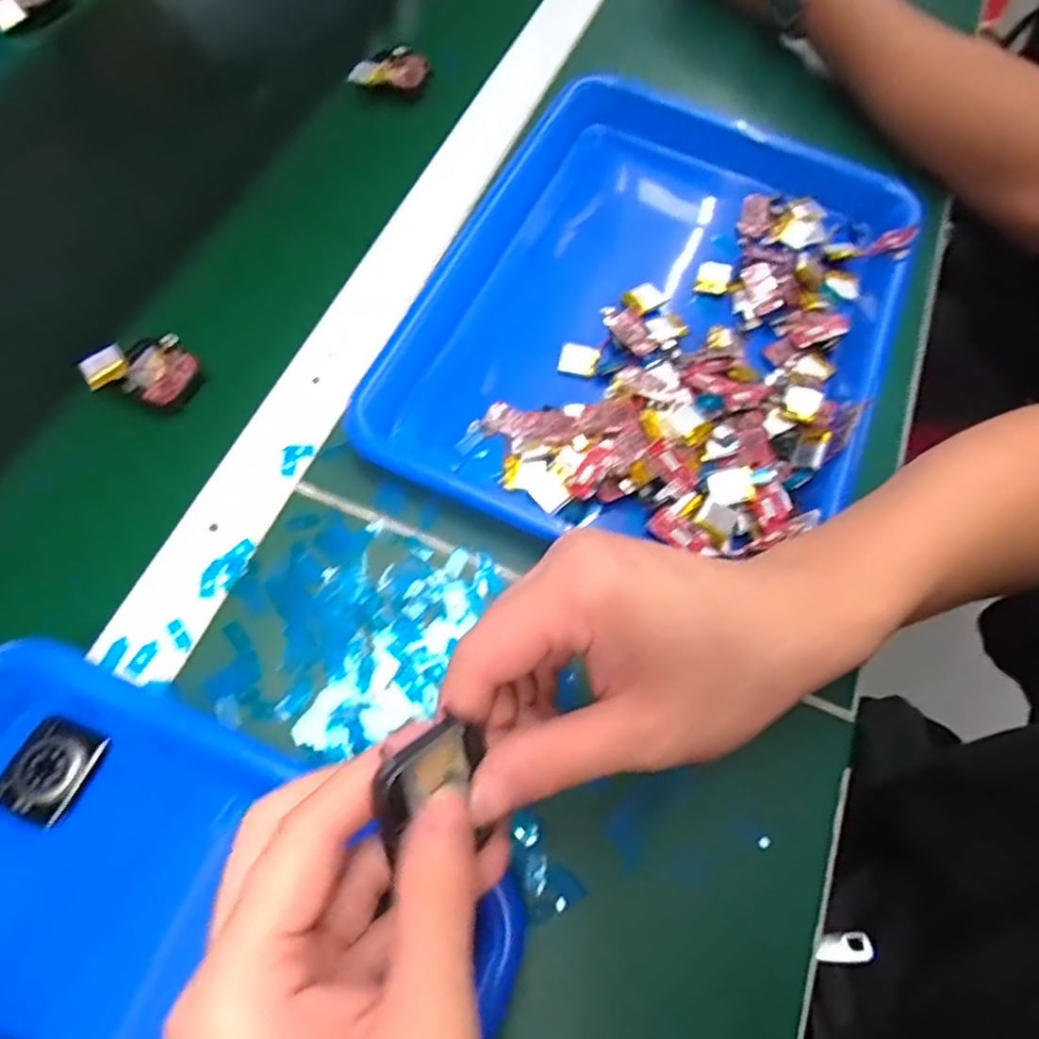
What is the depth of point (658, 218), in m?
0.362
